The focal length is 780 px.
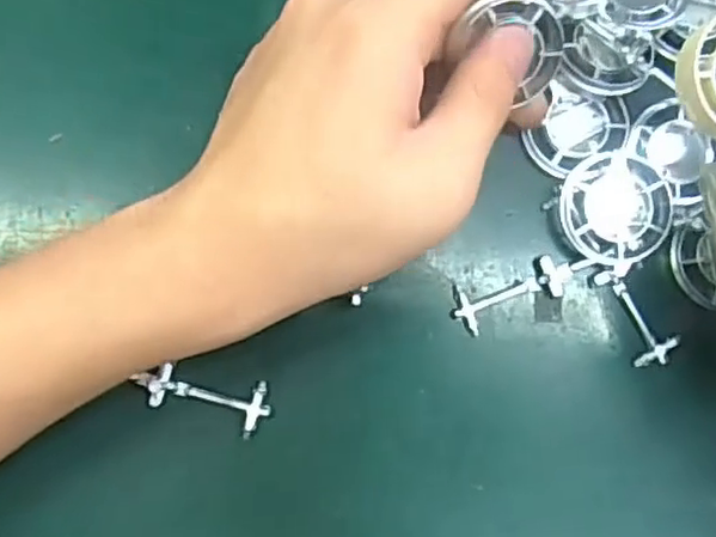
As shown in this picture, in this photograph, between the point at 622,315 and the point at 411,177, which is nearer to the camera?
the point at 411,177

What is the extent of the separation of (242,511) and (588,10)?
0.209 metres

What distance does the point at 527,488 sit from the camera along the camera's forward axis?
10.70 inches

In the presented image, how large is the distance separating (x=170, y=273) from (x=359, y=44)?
0.080 metres

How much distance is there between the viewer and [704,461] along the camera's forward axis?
0.273m

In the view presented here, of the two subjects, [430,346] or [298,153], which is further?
[430,346]

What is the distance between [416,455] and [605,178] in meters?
0.115

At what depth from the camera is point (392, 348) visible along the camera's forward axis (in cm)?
27.0

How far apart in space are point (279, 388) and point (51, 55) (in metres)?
0.142

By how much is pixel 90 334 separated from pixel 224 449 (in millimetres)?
75

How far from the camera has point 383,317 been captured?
270 millimetres

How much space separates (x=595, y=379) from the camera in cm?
27.4

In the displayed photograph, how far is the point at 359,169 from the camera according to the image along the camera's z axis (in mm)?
207

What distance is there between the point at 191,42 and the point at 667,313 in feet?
0.644

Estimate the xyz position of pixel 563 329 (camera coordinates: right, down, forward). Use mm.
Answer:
(73, 22, 274)

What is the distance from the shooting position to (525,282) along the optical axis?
0.896 feet

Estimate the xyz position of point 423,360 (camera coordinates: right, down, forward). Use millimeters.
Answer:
(23, 31, 270)

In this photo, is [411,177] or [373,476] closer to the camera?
[411,177]

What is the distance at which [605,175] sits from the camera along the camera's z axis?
0.859 feet

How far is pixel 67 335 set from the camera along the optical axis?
213 mm

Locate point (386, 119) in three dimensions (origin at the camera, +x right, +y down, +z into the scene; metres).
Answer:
(0.008, -0.040, 0.205)
